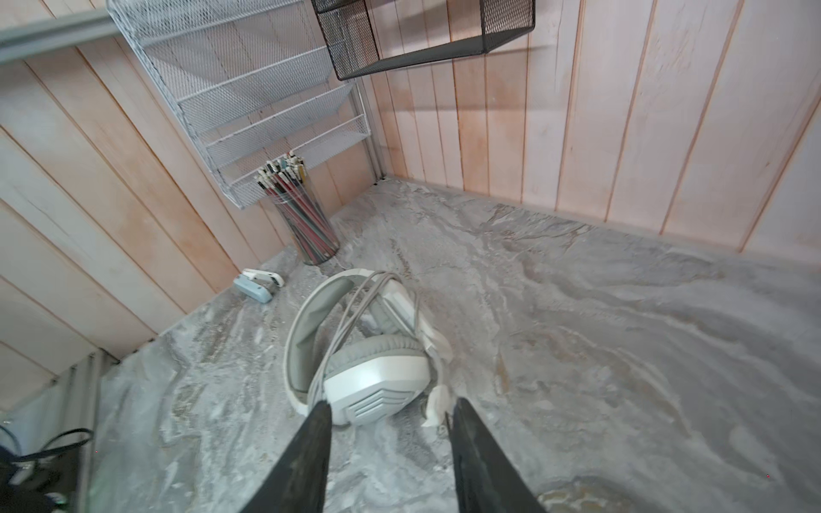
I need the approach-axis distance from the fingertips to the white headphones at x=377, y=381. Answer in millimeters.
I'd say 107 millimeters.

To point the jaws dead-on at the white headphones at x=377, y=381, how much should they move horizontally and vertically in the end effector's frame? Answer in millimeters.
You'd move 8 millimeters left and 112 millimeters down.

